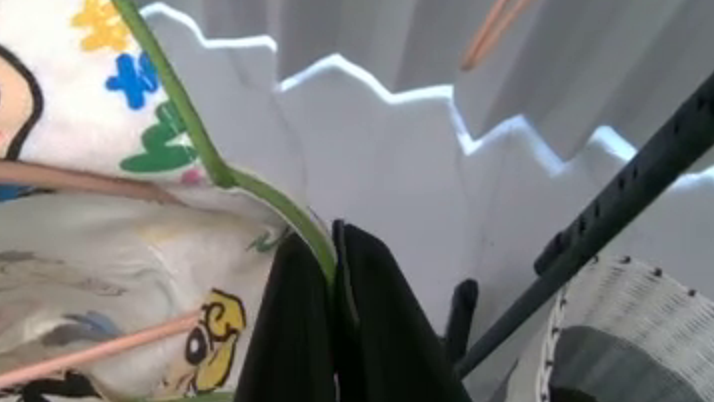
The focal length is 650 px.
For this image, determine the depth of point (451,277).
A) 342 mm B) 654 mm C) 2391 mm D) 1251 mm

D

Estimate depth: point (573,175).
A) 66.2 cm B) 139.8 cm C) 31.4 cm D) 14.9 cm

B

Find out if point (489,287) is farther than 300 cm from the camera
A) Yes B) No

B

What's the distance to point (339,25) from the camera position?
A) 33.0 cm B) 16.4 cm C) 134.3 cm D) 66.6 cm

C

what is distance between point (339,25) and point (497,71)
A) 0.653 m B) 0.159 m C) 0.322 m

C

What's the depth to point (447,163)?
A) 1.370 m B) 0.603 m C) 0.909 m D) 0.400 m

A

